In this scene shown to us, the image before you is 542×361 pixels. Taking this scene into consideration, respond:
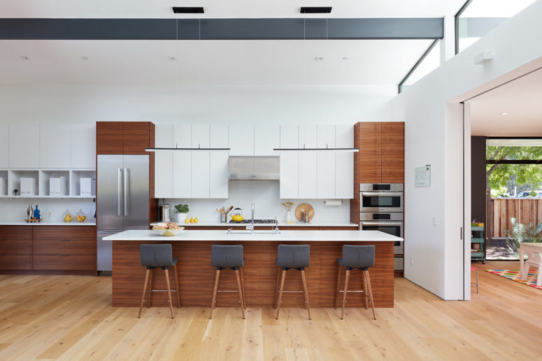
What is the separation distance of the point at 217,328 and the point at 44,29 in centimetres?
423

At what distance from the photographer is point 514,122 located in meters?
6.02

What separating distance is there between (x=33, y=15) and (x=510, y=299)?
276 inches

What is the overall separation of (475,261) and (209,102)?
5.94m

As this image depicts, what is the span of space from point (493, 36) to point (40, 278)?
6938 mm

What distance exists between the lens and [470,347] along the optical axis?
317cm

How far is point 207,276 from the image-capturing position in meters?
4.32

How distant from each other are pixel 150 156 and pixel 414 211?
4.32m

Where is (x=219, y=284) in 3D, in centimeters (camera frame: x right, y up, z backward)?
(-61, -125, -429)

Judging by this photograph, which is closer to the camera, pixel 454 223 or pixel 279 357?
pixel 279 357

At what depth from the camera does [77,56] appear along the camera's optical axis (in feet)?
17.3

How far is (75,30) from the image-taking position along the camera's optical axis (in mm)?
4523

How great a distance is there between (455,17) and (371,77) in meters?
1.73

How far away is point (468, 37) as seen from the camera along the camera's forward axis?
4.28 metres

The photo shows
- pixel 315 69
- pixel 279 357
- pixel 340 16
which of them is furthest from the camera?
pixel 315 69

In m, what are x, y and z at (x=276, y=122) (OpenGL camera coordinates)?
(0.10, 1.07, -6.58)

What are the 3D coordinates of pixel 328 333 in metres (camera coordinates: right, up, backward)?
(0.56, -1.50, -3.50)

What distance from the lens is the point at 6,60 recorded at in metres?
5.44

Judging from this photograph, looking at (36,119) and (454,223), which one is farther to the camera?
(36,119)

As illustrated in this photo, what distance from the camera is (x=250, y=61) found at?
5.52 m

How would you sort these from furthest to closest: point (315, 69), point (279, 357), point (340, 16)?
point (315, 69) > point (340, 16) > point (279, 357)

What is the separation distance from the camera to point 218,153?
6.23 metres
